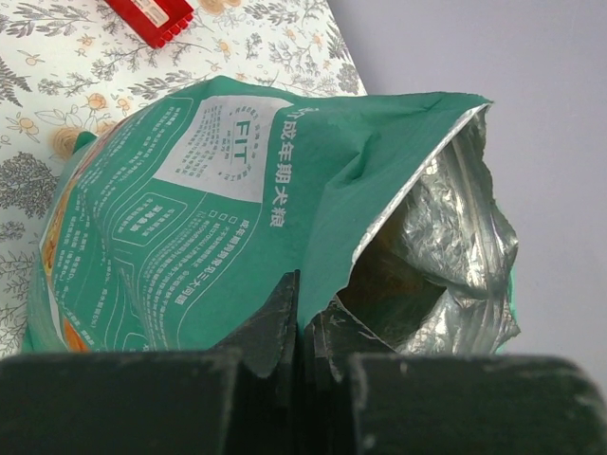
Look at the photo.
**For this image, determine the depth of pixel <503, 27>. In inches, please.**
About 22.8in.

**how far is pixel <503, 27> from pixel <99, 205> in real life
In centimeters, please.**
About 61.1cm.

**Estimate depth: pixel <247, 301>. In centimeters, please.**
About 14.2cm.

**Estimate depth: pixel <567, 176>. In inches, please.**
About 23.3in.

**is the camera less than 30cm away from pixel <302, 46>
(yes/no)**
No.

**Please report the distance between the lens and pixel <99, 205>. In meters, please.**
About 0.201m.

